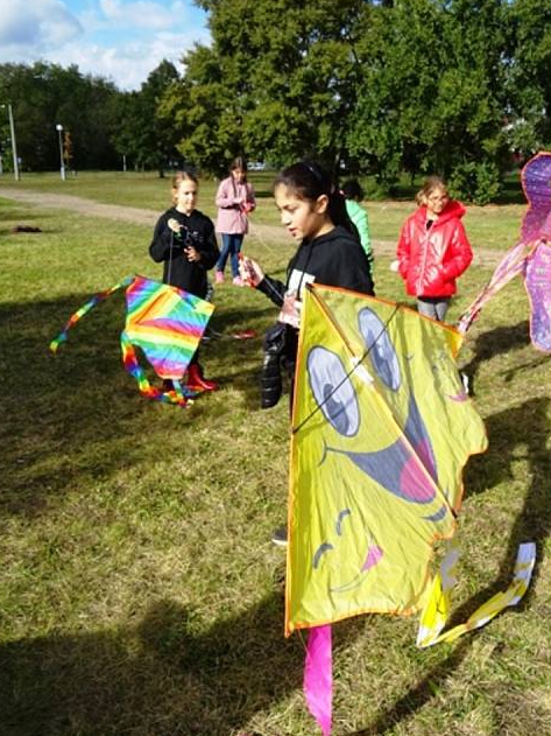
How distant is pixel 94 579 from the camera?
3814 mm

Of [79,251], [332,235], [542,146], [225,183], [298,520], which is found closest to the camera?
[298,520]

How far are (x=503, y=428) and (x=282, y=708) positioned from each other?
356 cm

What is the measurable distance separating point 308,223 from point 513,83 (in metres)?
27.9

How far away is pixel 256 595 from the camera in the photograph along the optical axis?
3.65 m

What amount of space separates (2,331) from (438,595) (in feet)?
25.5

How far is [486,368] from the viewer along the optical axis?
732cm

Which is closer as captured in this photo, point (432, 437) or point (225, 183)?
point (432, 437)

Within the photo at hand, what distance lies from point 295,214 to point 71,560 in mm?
2485

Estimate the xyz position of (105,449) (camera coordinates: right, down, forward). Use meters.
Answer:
(-1.42, 0.68, 5.47)

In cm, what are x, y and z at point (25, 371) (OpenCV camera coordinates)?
(-281, 4, 741)

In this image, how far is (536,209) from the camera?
571 cm

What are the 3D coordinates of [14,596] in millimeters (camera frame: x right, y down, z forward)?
(-1457, 1278, 3670)

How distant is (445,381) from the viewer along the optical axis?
10.2 ft

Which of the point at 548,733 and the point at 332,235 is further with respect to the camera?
the point at 332,235

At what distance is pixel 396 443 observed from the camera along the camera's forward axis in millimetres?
2724

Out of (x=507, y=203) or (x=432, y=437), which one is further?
(x=507, y=203)

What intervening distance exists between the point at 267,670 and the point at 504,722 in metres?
1.10

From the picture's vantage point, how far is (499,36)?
2636cm

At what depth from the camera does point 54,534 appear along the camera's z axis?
4.27 m

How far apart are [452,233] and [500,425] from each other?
1.87 m

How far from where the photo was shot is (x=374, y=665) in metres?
3.12

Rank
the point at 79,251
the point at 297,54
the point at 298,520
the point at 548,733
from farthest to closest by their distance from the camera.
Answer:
the point at 297,54
the point at 79,251
the point at 548,733
the point at 298,520
